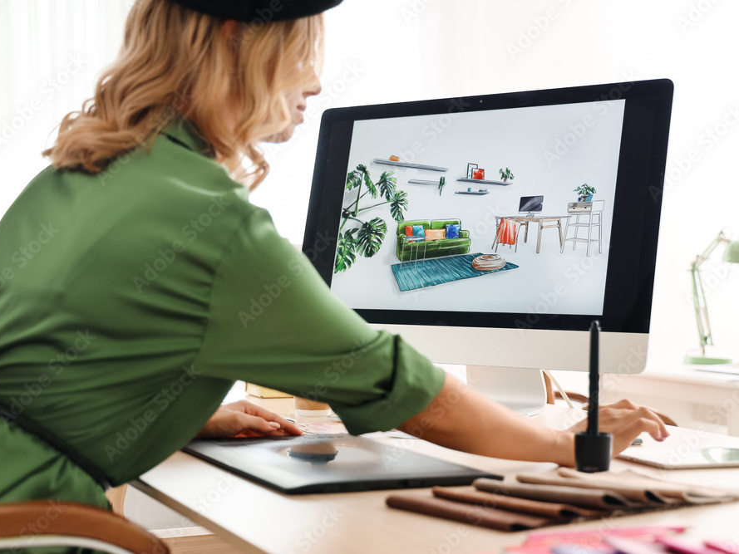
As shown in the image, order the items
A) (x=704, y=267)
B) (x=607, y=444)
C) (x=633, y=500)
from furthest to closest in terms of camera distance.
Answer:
(x=704, y=267), (x=607, y=444), (x=633, y=500)

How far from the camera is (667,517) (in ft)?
2.04

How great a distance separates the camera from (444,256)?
1.20m

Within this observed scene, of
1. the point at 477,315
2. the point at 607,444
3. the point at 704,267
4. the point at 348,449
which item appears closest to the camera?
the point at 607,444

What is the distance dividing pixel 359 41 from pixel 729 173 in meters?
1.69

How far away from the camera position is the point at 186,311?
702 mm

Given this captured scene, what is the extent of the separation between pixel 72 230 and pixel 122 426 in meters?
0.21

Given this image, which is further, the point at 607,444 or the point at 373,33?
the point at 373,33

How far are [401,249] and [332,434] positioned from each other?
36cm

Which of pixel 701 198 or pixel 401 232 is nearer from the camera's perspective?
pixel 401 232

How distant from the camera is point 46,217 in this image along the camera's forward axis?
2.61 feet

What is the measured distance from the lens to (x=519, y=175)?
3.84ft

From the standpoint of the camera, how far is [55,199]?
81 cm

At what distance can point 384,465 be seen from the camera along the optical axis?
0.82 metres

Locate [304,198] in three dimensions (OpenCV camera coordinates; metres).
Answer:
(-0.27, -0.32, 2.93)

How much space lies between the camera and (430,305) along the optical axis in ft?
3.89

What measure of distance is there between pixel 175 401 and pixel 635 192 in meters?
0.74

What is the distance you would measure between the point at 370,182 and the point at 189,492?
2.35 feet

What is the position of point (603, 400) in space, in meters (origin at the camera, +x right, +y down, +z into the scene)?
(0.97, 0.51, 2.91)

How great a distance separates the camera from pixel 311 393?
0.72m

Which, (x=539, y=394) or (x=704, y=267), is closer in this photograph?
(x=539, y=394)

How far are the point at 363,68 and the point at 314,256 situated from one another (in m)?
2.05

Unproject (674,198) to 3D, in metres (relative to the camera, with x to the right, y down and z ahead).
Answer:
(1.36, -0.35, 3.15)
